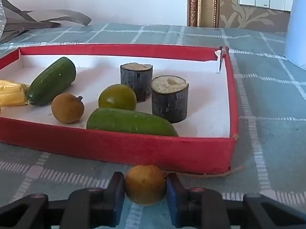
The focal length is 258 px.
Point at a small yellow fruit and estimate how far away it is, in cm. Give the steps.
Pixel: (145, 184)
Edge pixels: (145, 165), (145, 205)
Size in the image = 205 − 165 = 40 px
Physical size ≈ 2.2 cm
Distance from the camera = focal length × physical size / size in the image = 258 × 2.2 / 40 = 14.2 cm
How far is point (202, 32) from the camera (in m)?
0.535
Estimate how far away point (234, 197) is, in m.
0.167
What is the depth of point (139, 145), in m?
0.177
